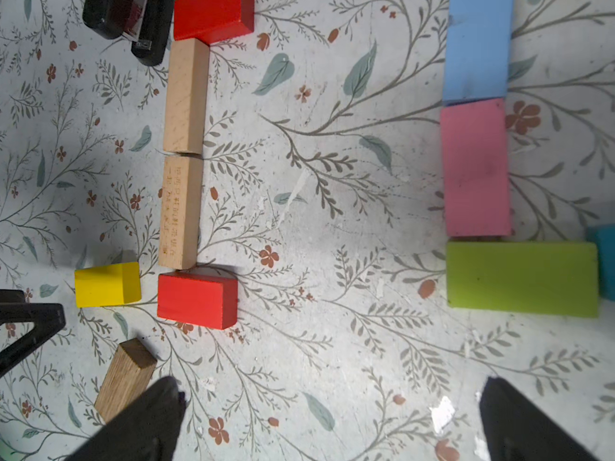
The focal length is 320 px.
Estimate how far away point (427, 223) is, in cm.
17.5
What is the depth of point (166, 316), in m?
0.227
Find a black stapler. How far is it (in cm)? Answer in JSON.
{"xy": [129, 0], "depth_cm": 22.5}
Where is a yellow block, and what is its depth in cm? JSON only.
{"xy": [108, 285], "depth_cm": 25.2}
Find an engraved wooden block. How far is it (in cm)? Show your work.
Pixel: (183, 169)
Endpoints: (161, 211), (199, 213)
Size in the image = √((199 − 161)² + (213 − 211)²) = 38 px
True size ≈ 2.7 cm
Distance from the camera = focal length × true size ÷ size in the image = 320 × 2.7 ÷ 38 = 22.7 cm
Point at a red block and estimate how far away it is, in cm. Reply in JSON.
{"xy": [214, 14], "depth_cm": 21.7}
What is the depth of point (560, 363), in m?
0.150
